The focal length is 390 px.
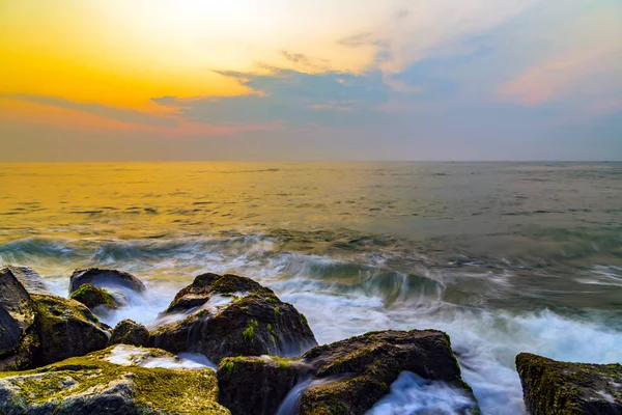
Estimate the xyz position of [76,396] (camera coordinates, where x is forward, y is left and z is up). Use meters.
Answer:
(3.04, 1.82, -1.47)

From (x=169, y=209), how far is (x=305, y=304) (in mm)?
20332

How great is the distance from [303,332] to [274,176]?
218 ft

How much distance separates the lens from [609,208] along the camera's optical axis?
25125 millimetres

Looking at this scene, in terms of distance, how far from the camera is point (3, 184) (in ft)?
166

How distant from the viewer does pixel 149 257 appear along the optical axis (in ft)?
51.0

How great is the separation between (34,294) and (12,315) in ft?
4.85

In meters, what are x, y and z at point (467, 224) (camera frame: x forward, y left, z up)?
(20.88, -8.34, -0.91)

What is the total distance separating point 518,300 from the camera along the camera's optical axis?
10336mm

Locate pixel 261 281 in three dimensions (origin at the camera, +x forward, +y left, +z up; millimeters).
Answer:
(12531, 1579, -2377)

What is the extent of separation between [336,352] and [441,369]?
1363 mm

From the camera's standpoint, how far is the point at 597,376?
166 inches

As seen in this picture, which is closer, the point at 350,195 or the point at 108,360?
the point at 108,360

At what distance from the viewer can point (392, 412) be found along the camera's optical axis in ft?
14.2

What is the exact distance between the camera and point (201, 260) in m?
15.0

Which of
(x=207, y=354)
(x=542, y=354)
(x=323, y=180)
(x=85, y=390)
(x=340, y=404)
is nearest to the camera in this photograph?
(x=85, y=390)

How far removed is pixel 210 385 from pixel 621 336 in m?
8.42

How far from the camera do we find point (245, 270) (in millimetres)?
13836

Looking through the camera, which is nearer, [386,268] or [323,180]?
[386,268]

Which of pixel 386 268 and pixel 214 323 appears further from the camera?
pixel 386 268

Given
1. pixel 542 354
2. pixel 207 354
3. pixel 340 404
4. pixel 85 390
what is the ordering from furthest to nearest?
1. pixel 542 354
2. pixel 207 354
3. pixel 340 404
4. pixel 85 390

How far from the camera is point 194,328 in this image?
18.9ft

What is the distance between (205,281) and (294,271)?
6062 mm
